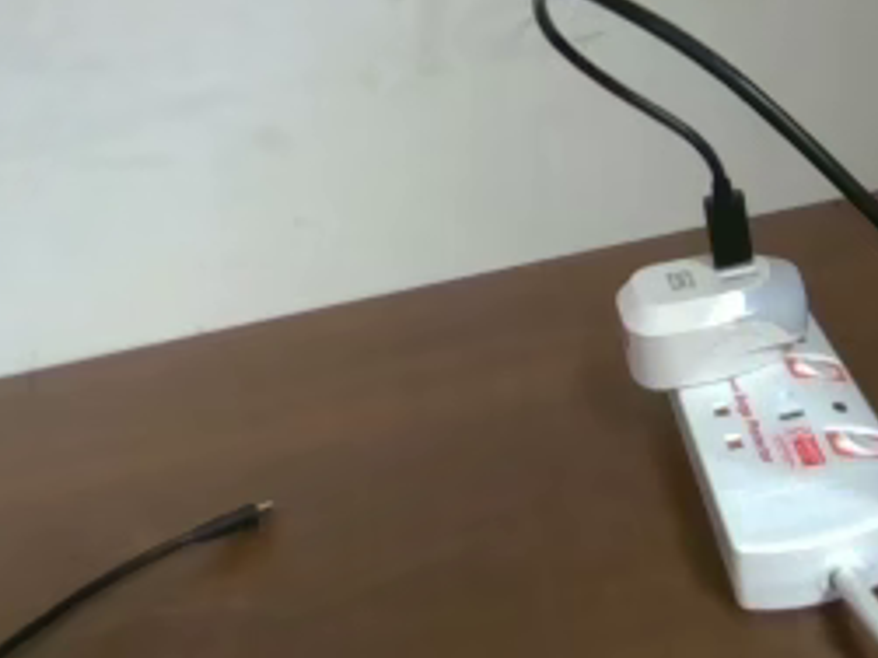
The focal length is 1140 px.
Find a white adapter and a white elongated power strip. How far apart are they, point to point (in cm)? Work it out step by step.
White adapter: pixel (715, 320), depth ≈ 41.8 cm
White elongated power strip: pixel (816, 498), depth ≈ 35.4 cm
Offset across the image ≈ 6.3 cm
Depth offset = 41.8 - 35.4 = 6.4 cm
Distance = √(offset across the image² + depth offset²) = √(6.3² + 6.4²) = 9.0 cm
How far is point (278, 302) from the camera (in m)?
0.628
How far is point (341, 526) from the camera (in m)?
0.441
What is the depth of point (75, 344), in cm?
63.3
